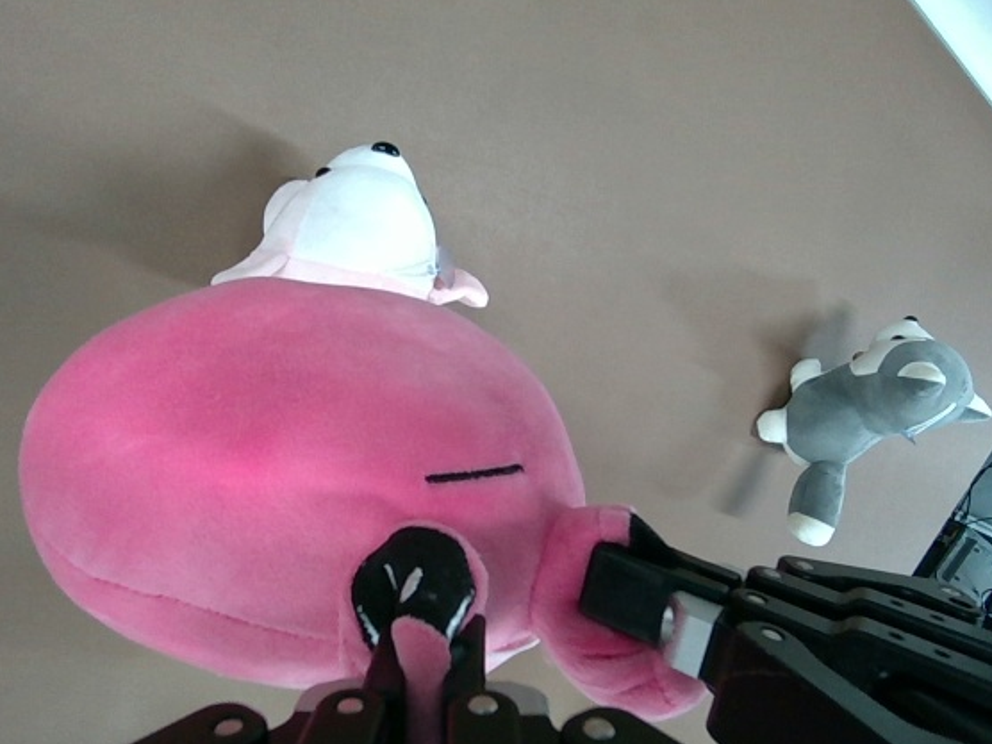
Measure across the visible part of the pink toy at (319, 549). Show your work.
Real size: about 13.6 cm
Opposite edges: (121, 633), (570, 444)
Apparent size = sqrt((570 - 121)^2 + (633 - 444)^2) = 487 px
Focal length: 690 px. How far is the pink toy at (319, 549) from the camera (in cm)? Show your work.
Distance from the camera = focal length * real size / apparent size = 690 * 13.6 / 487 = 19.3 cm
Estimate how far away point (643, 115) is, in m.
0.607
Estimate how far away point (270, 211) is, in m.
0.493
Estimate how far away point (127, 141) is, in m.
0.450
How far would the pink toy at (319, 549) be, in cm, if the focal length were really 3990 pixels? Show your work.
Distance from the camera = focal length * real size / apparent size = 3990 * 13.6 / 487 = 111.4 cm
